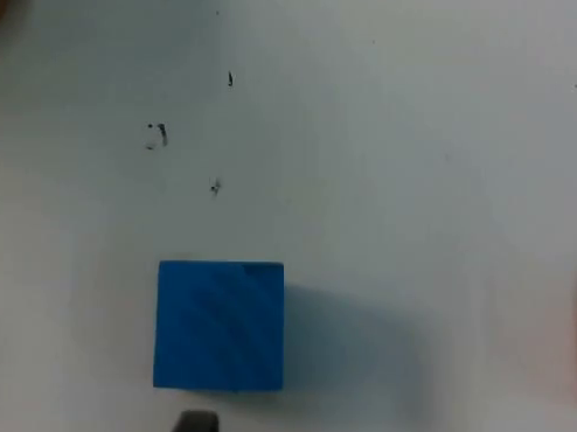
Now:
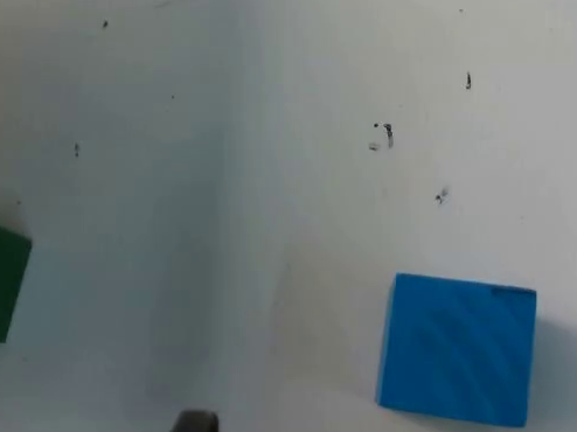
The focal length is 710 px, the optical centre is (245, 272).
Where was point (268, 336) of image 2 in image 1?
[62, 338]
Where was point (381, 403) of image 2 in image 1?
[155, 384]
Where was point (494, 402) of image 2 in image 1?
[253, 369]
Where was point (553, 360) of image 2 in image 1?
[323, 326]
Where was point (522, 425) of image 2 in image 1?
[280, 388]
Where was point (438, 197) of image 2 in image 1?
[213, 188]
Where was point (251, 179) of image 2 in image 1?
[33, 186]
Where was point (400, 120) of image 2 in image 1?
[171, 121]
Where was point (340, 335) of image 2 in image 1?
[131, 328]
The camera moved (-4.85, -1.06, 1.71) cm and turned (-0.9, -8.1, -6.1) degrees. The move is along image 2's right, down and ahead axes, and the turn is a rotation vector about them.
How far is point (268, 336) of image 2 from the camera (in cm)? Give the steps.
In image 1: (62, 338)
Lens distortion: small
Without the rotation = (62, 338) rotated by (0.9, 8.1, 6.1) degrees = (161, 311)
Disparity in x = 161 - 268 = -107 px
Pixels from centre = 161 - 245 = -84 px
Depth = (focal length · move right - pixels from centre · move ahead) / disparity = (710 · (-4.85) - (-84) · 1.71) / (-107) = (-3443.5 - (-143.64)) / (-107) = -3299.86 / (-107) = 30.8 cm
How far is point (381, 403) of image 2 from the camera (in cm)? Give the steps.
In image 1: (155, 384)
Lens distortion: small
Without the rotation = (155, 384) rotated by (0.9, 8.1, 6.1) degrees = (245, 367)
Disparity in x = 245 - 381 = -136 px
Pixels from centre = 245 - 245 = 0 px
Depth = (focal length · move right - pixels from centre · move ahead) / disparity = (710 · (-4.85) - 0 · 1.71) / (-136) = (-3443.5 - 0) / (-136) = -3443.5 / (-136) = 25.3 cm
